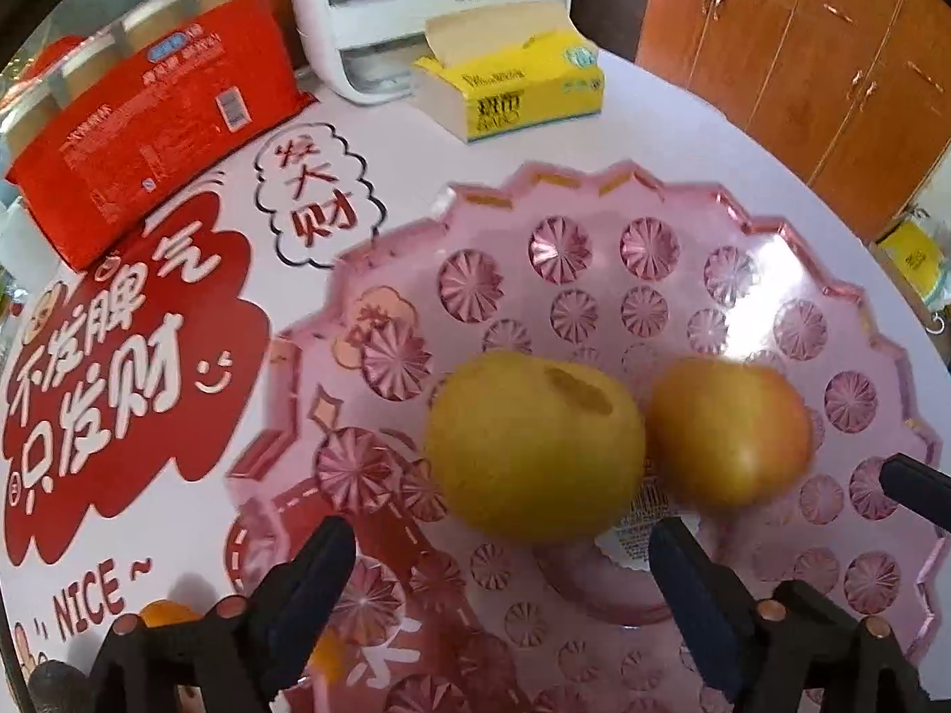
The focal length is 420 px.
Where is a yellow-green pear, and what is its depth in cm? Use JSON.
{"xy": [534, 445], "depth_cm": 11.2}
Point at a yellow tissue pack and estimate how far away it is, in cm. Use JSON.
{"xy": [513, 91], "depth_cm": 23.8}
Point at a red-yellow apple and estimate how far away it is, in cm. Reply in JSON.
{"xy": [727, 432], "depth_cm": 11.9}
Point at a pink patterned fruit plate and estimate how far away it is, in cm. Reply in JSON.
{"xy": [635, 248], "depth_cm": 17.2}
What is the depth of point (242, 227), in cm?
23.8
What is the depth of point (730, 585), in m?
0.076
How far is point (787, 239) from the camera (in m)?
0.151
